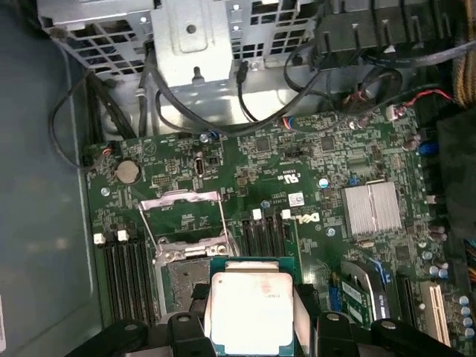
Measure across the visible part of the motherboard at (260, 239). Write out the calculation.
Physical span ≈ 29.7 cm
Opposite edges: (95, 247), (443, 232)
Span in pixels = √((443 − 95)² + (247 − 232)²) = 348 px
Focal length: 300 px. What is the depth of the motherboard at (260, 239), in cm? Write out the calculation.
Distance = focal length × physical span / span in pixels = 300 × 29.7 / 348 = 25.6 cm
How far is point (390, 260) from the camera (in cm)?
26.1
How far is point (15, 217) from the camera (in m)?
0.18
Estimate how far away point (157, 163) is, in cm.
26.6
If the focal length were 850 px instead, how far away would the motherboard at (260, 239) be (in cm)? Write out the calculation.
Distance = focal length × physical span / span in pixels = 850 × 29.7 / 348 = 72.5 cm
